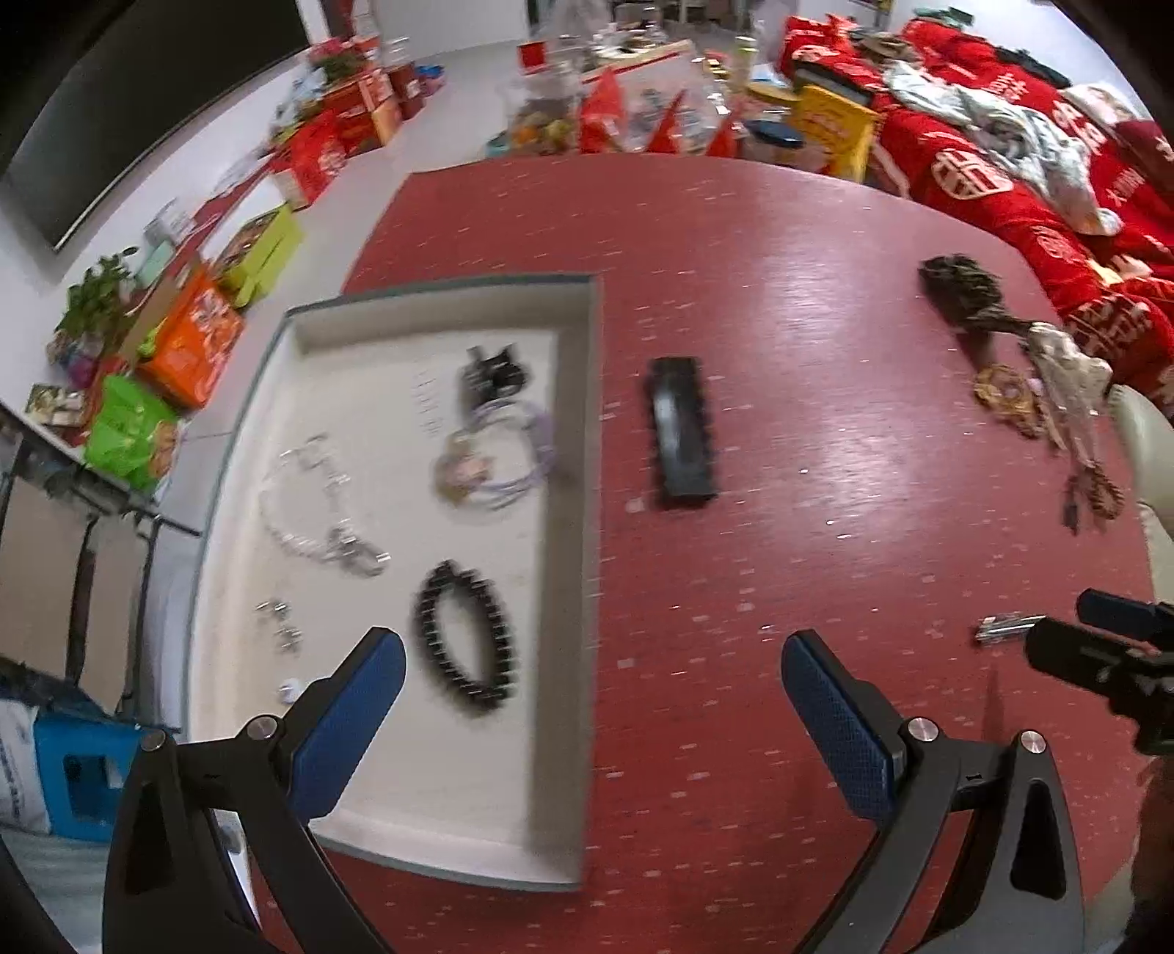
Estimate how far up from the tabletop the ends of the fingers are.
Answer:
Roughly 6.5 centimeters
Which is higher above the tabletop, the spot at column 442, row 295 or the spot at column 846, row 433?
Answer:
The spot at column 442, row 295
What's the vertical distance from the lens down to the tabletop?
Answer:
Roughly 19.9 centimeters
